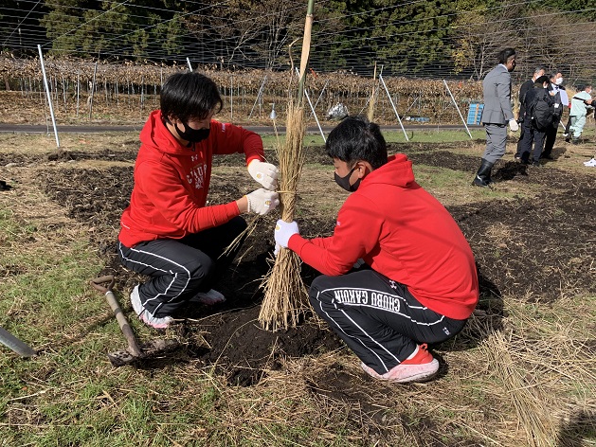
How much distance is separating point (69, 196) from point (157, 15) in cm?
1978

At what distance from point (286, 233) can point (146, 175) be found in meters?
0.78

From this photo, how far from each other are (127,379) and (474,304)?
5.57ft

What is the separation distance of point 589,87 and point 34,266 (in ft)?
42.9

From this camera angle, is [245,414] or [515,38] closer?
[245,414]

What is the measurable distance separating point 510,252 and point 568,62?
27.2 m

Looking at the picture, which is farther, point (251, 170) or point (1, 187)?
point (1, 187)

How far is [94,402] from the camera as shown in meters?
1.88

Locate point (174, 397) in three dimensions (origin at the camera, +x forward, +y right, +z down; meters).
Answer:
(1.96, -0.56, 0.80)

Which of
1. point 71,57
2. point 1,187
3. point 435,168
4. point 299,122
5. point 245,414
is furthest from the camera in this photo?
point 71,57

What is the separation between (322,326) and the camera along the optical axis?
256 cm

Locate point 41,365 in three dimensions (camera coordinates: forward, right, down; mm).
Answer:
(2089, -1251, 690)

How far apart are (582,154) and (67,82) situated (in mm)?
19397

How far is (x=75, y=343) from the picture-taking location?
2270mm

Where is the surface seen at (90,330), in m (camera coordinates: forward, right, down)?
(2.39, -1.16, 0.60)

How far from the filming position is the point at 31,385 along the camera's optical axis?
76.8 inches

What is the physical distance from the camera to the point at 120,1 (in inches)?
759

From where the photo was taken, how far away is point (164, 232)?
235cm

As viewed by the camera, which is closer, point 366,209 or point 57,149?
point 366,209

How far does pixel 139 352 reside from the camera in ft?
6.68

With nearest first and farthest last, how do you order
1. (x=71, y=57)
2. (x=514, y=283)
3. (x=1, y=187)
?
(x=514, y=283) < (x=1, y=187) < (x=71, y=57)

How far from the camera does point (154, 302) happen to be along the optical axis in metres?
2.41

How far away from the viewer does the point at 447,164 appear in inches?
332
